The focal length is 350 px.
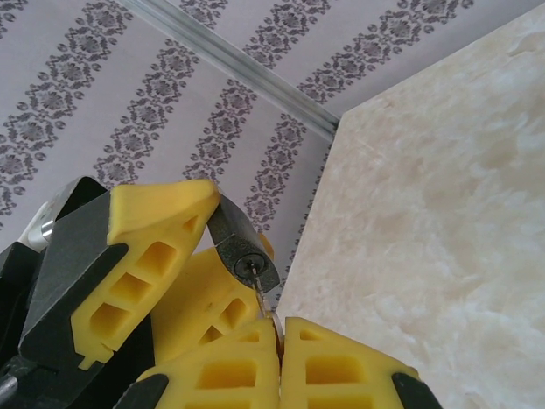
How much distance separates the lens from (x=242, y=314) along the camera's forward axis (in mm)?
137

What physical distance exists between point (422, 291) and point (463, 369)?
0.087 m

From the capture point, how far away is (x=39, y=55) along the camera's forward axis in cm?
55.5

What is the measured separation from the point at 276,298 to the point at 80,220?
0.572 metres

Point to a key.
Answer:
(259, 298)

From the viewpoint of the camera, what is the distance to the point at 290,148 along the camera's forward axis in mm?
754

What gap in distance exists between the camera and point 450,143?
42.3 cm

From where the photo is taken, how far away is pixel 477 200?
356mm

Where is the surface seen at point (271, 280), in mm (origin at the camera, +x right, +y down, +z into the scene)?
(0, 27, 122)

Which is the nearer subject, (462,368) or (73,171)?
(462,368)

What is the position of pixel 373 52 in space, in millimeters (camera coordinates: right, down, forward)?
(169, -256, 576)

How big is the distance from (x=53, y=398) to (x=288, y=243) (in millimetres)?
631

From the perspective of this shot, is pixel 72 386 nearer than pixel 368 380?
No

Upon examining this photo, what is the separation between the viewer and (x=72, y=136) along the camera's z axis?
0.563 metres

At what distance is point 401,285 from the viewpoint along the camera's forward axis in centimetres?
39.2

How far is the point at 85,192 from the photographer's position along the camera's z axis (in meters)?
0.184

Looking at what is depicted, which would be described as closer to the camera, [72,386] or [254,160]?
[72,386]

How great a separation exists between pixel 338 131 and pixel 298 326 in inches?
26.15
